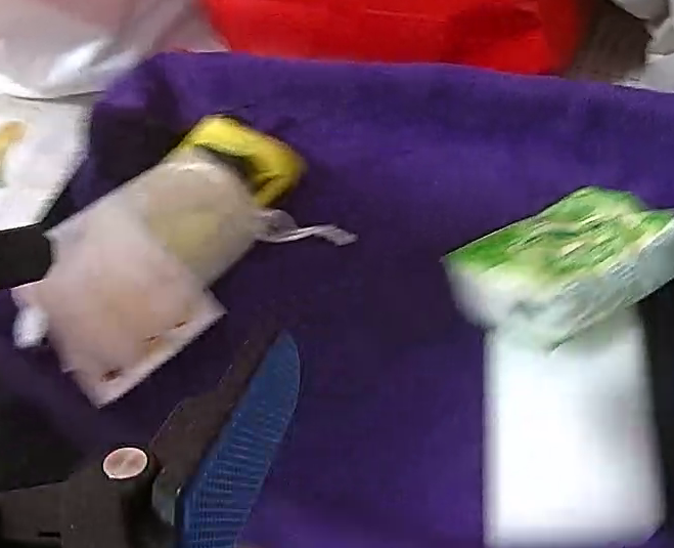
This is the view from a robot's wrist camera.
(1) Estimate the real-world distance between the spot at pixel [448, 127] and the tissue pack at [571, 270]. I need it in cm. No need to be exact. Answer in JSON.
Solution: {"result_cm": 13}
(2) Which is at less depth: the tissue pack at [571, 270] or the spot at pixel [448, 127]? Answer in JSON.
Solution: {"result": "tissue pack at [571, 270]"}
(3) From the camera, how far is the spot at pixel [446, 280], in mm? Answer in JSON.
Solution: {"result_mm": 257}
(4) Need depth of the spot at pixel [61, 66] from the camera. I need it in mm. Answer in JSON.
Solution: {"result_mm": 385}
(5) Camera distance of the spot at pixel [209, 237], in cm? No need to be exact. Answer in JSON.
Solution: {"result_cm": 27}
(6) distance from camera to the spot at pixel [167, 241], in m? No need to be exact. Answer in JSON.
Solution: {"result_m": 0.27}
